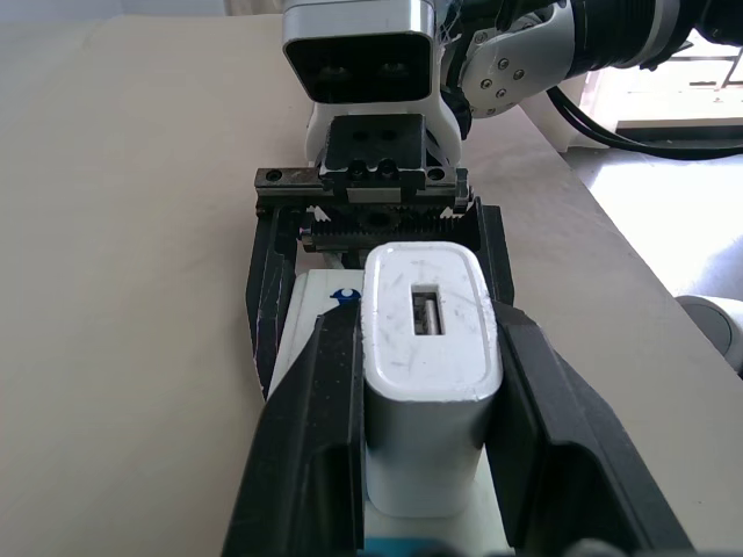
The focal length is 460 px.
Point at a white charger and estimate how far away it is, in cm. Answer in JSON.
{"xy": [432, 359], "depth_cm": 7.2}
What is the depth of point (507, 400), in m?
0.069
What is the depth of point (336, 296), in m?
0.139
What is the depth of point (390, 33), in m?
0.123
